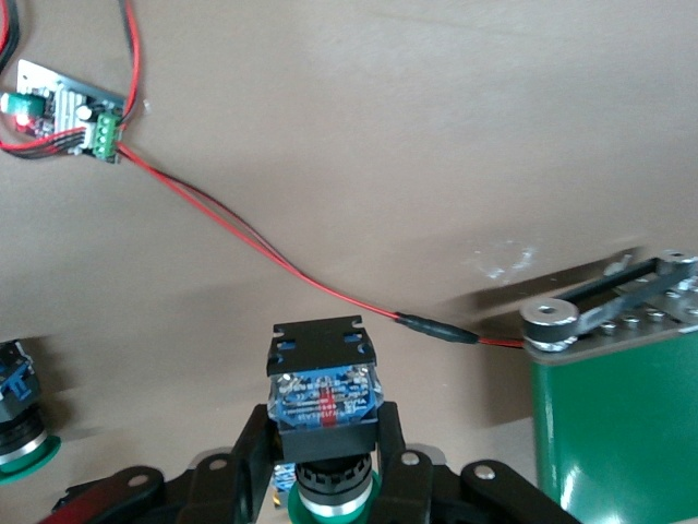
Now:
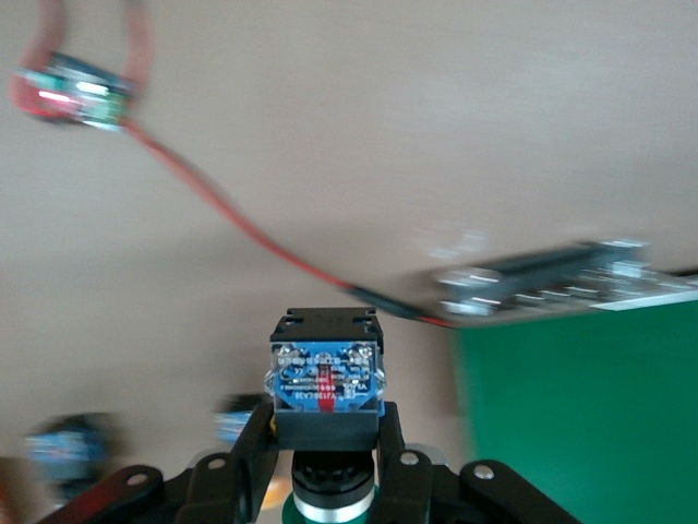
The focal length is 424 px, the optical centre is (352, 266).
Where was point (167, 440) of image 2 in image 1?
hidden
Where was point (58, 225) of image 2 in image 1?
[41, 277]
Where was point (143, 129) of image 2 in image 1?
[143, 156]
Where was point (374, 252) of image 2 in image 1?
[422, 278]
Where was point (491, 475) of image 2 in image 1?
on the gripper
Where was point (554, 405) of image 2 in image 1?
[626, 427]
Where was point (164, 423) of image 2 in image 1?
hidden
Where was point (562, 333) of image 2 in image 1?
[640, 361]
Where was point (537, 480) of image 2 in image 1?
[604, 494]
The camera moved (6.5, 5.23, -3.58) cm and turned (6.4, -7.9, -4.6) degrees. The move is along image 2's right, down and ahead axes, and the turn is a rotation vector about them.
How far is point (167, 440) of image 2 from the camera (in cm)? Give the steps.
Same point in image 1: hidden, so can't triangulate
Depth ~ 34.3 cm
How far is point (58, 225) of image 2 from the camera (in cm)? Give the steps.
Same point in image 1: (41, 277)
Lens distortion: small
Corrected for the turn = (41, 277) rotated by (-6.4, 7.9, 4.6) degrees = (120, 301)
Disparity in y = 301 - 225 = 76 px
Pixels from centre = 301 - 266 = 35 px
Depth = (focal length * move down - pixels from centre * move ahead) / disparity = (424 * 5.23 - 35 * (-3.58)) / 76 = (2217.52 - (-125.3)) / 76 = 2342.82 / 76 = 30.8 cm
